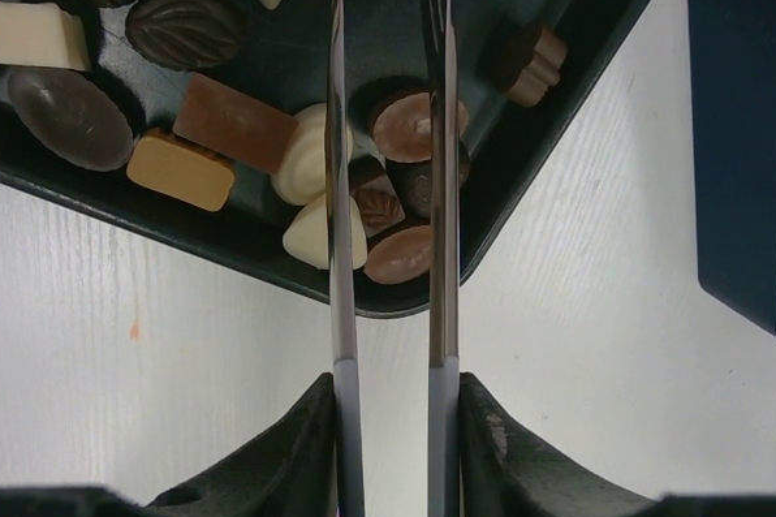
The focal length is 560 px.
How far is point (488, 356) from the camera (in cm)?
29.0
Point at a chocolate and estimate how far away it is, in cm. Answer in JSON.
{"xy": [184, 26], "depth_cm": 16.7}
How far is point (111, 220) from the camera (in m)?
0.179
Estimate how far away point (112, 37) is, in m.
0.175
